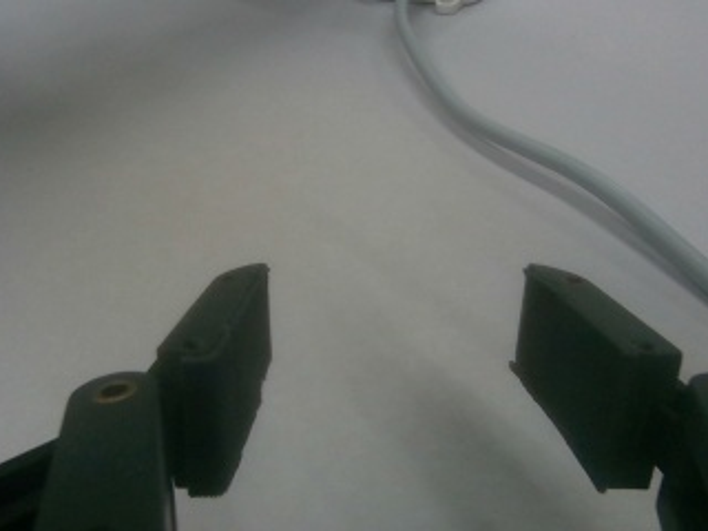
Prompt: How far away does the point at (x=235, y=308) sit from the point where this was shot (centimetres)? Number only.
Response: 8.0

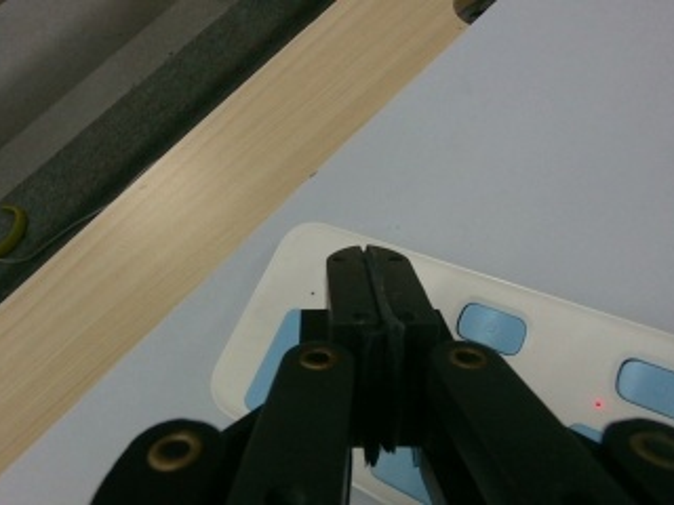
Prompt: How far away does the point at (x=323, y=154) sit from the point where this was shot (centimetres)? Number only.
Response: 23.8

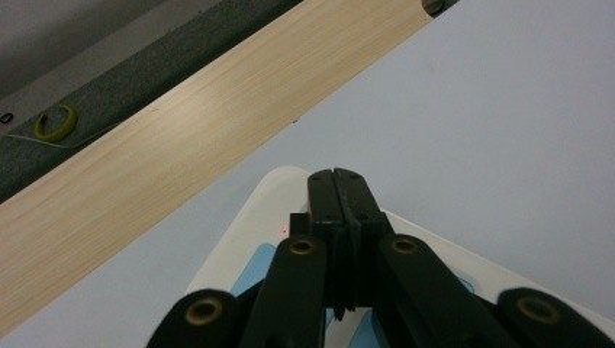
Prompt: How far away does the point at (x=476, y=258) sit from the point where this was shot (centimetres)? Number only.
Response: 10.0

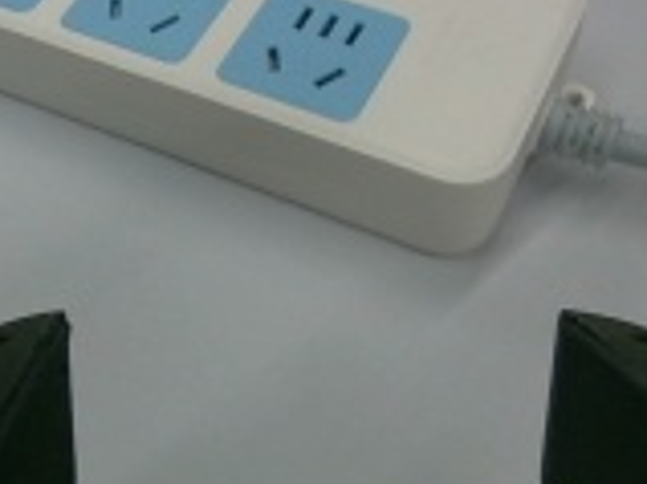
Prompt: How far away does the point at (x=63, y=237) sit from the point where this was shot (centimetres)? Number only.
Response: 21.4

